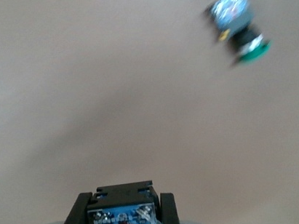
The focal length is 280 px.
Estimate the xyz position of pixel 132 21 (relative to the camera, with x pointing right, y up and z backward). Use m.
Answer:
(-0.020, 0.106, -0.327)

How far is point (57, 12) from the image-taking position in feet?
1.047

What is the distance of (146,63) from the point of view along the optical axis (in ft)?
1.127

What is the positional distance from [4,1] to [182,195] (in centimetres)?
33.7

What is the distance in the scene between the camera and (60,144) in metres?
0.370

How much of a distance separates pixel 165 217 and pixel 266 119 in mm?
289

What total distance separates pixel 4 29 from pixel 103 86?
13.2 cm

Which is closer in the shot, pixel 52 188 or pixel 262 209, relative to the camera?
pixel 52 188

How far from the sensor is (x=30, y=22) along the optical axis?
32.0 cm

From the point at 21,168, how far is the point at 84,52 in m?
0.181

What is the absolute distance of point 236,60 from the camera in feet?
1.144

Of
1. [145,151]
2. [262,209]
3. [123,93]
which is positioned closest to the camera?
[123,93]

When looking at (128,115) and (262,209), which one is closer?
(128,115)

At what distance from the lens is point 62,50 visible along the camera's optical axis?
333mm

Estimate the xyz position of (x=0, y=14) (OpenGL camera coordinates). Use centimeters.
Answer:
(-17.2, 11.2, -31.6)

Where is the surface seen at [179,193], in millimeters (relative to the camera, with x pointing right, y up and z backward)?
(42, -116, -404)

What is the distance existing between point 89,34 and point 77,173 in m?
0.186

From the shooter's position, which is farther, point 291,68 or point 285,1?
point 291,68

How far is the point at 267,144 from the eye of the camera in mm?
388

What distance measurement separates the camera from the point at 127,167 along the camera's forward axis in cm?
38.6

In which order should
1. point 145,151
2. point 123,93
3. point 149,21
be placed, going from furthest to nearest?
1. point 145,151
2. point 123,93
3. point 149,21

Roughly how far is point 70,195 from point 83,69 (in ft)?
0.592

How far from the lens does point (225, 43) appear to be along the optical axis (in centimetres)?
34.1
